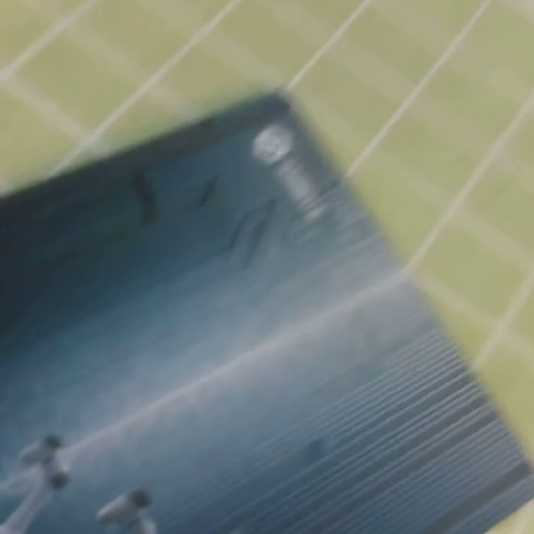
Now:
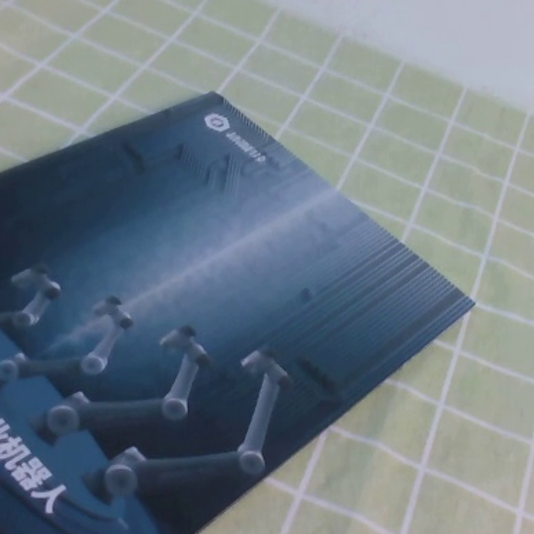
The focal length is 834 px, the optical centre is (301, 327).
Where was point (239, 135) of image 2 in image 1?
[299, 166]
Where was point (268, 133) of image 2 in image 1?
[339, 165]
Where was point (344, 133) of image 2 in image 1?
[449, 167]
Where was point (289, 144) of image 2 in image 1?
[365, 183]
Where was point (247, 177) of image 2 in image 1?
[288, 243]
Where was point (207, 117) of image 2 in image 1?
[261, 135]
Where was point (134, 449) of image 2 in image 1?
out of view
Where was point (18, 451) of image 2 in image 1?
out of view
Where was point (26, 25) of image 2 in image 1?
out of view
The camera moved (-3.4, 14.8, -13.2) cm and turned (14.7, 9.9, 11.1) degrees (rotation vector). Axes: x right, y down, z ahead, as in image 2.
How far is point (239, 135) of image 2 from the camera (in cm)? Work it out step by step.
In image 1: (299, 166)
Lens distortion: small
With the camera's turn undone = (299, 166) rotated by (-14.7, -9.9, -11.1) degrees = (144, 398)
Shift in y = 398 - 135 = 263 px
Pixels from centre = 398 - 327 = 71 px
Depth = (focal length × move down - pixels from centre × move ahead) / shift = (834 × 14.8 - 71 × (-13.2)) / 263 = (12343.2 - (-937.2)) / 263 = 13280.4 / 263 = 50.5 cm
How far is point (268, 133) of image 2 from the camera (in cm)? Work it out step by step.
In image 1: (339, 165)
Lens distortion: small
With the camera's turn undone = (339, 165) rotated by (-14.7, -9.9, -11.1) degrees = (184, 390)
Shift in y = 390 - 133 = 257 px
Pixels from centre = 390 - 327 = 63 px
Depth = (focal length × move down - pixels from centre × move ahead) / shift = (834 × 14.8 - 63 × (-13.2)) / 257 = (12343.2 - (-831.6)) / 257 = 13174.8 / 257 = 51.3 cm
